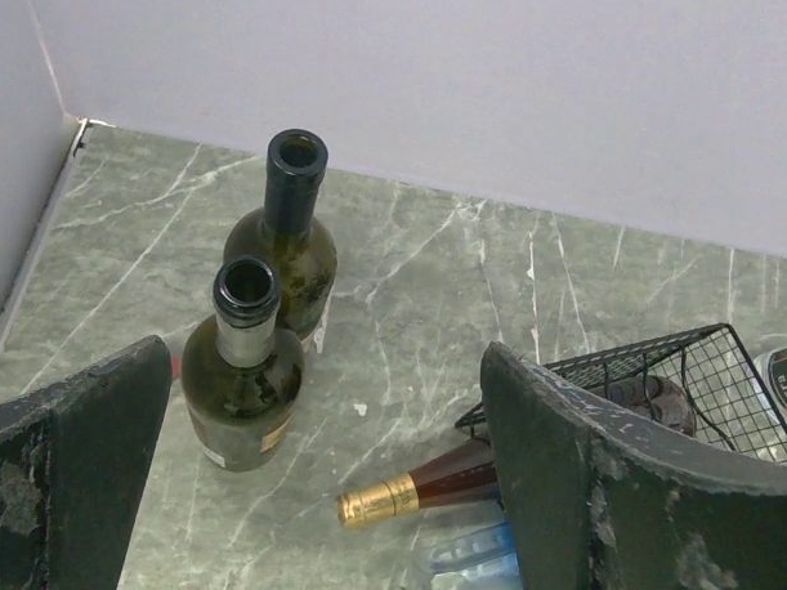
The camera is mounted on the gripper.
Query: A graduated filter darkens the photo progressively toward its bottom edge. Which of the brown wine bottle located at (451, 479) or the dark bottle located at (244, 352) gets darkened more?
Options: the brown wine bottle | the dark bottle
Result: the brown wine bottle
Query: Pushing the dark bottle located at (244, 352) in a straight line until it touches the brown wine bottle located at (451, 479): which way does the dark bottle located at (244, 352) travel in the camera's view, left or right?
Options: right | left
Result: right
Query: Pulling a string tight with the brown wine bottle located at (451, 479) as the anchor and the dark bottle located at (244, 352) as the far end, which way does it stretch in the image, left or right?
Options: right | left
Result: left
